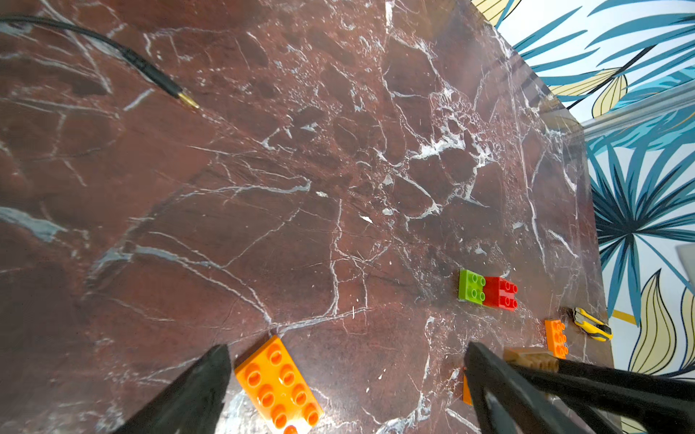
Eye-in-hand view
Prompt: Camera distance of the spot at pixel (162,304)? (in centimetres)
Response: 14.5 centimetres

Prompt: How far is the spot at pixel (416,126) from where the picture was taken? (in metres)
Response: 0.291 metres

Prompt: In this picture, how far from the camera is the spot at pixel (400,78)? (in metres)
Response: 0.289 metres

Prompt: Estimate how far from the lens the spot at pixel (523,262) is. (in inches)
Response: 14.7 inches

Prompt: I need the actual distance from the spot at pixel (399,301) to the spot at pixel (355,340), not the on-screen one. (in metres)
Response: 0.058 metres

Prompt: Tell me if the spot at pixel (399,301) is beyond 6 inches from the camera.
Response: yes

